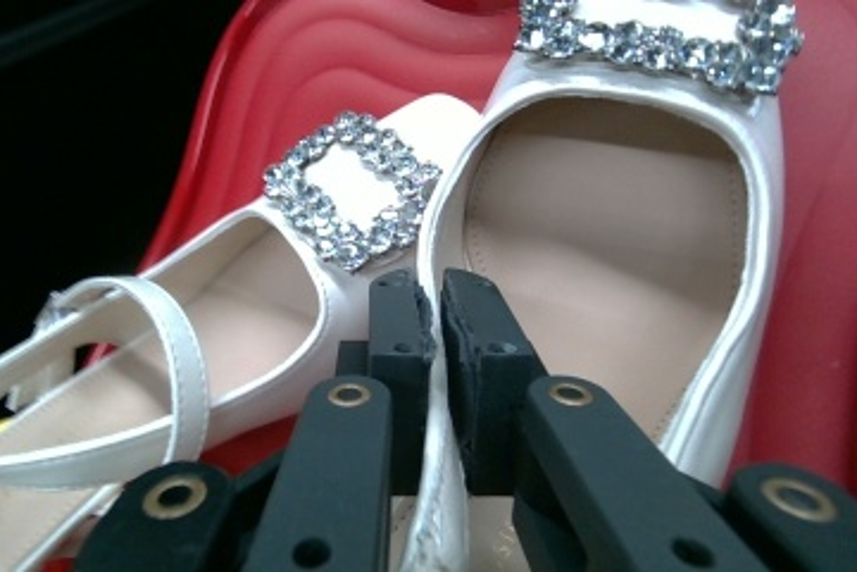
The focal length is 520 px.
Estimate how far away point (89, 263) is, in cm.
108.1
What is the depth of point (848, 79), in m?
0.133
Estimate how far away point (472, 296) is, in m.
0.095
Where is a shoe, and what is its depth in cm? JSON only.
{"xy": [224, 327], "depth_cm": 18.9}
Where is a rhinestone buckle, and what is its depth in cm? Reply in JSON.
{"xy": [348, 244], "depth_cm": 14.2}
